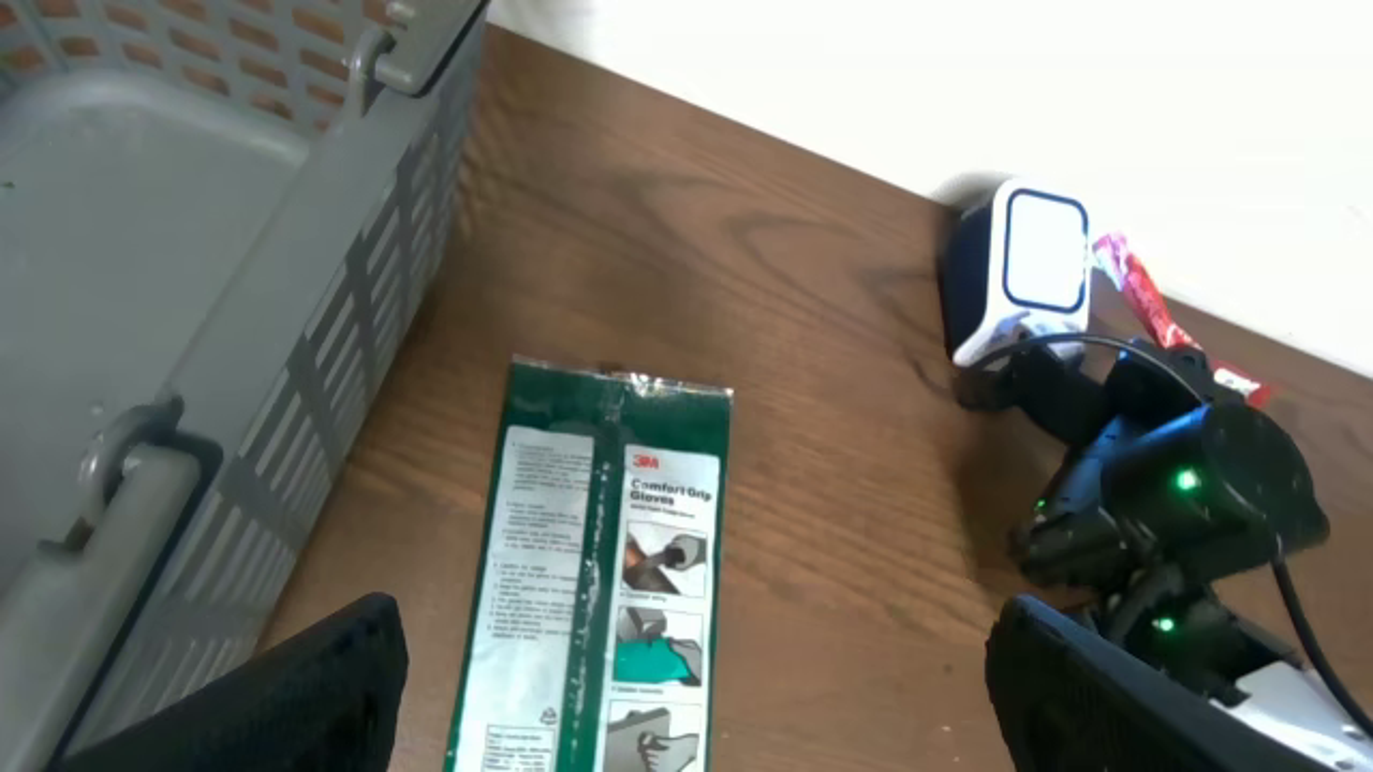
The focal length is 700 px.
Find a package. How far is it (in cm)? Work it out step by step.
Position in the image: (584, 689)
Edges: (479, 565), (717, 581)
Size in pixels = √((717 − 479)² + (581 − 565)²) = 239 px
Physical size ≈ 13.8 cm
Distance from the camera = focal length × physical size ÷ size in pixels = 700 × 13.8 ÷ 239 = 40.4 cm
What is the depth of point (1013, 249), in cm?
48.8
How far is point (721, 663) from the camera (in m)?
0.405
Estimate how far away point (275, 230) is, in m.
0.216
